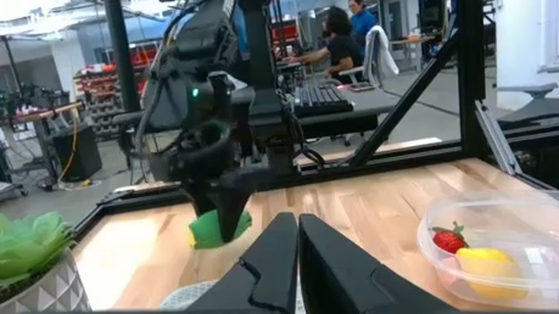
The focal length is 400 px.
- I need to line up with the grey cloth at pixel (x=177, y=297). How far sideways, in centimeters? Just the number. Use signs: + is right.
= -9.7
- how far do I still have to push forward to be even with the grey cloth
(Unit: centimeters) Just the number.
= 23.6
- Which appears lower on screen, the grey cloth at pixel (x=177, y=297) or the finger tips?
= the grey cloth at pixel (x=177, y=297)
